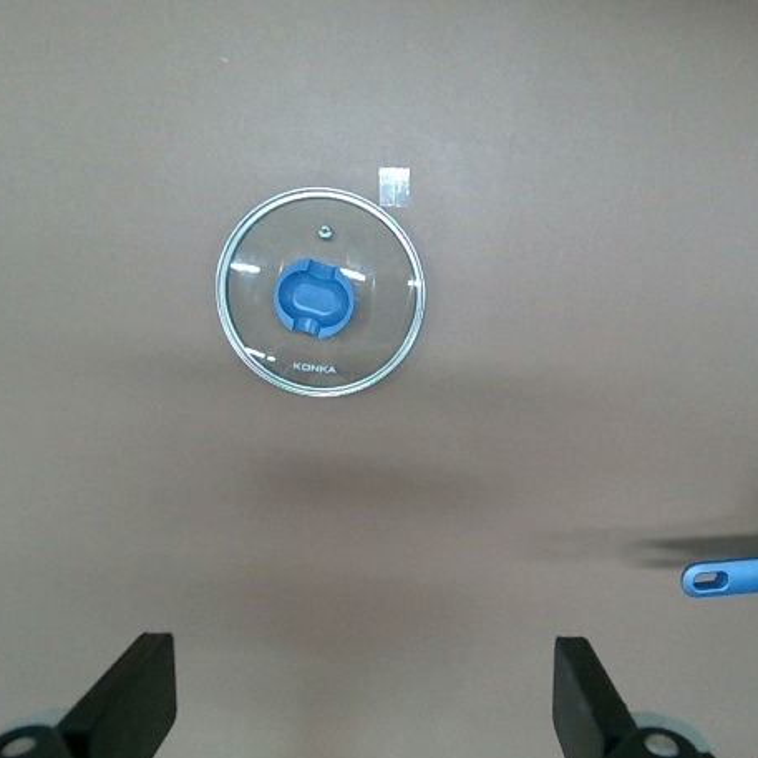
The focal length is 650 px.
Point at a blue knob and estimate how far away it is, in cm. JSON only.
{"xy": [312, 294], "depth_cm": 48.0}
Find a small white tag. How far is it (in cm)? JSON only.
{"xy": [393, 181], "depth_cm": 52.0}
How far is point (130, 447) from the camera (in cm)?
56.3
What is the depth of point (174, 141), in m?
0.51
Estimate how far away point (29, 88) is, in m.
0.49
